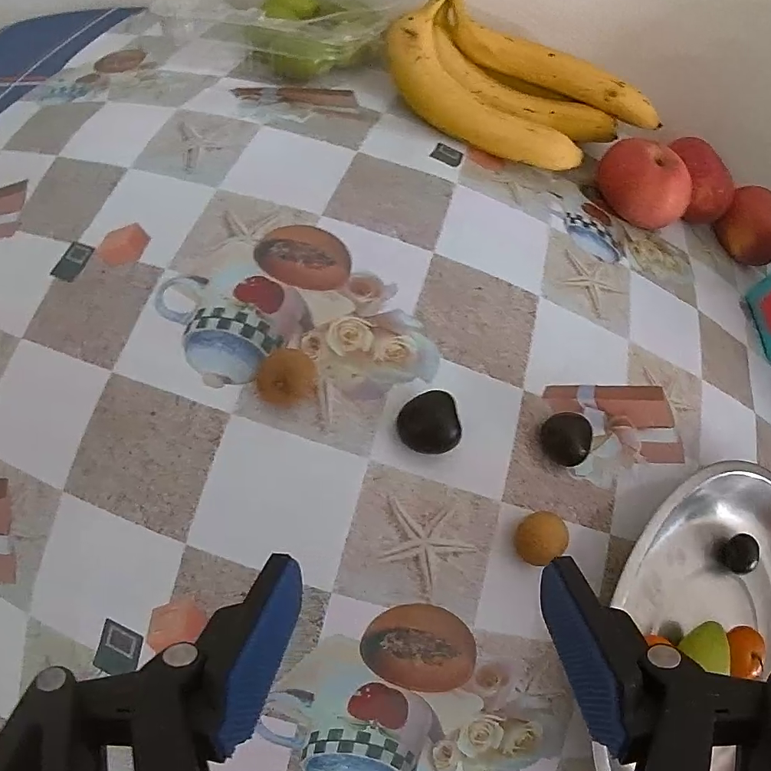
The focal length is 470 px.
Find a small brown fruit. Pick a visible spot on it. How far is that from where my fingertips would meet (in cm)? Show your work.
Where the fingertips would meet: at (415, 560), depth ~ 13.1 cm
Small brown fruit: at (541, 539), depth ~ 20.3 cm
Forward = object depth - fingertip depth = 20.3 - 13.1 = 7.2 cm
Right of the fingertips ~ 5.6 cm
Down from the fingertips ~ 1.1 cm
Total distance = sqrt(forward**2 + right**2 + down**2) = sqrt(7.2**2 + 5.6**2 + 1.1**2) = 9.2 cm
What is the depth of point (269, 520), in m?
0.20
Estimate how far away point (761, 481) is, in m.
0.24
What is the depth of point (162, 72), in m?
0.25
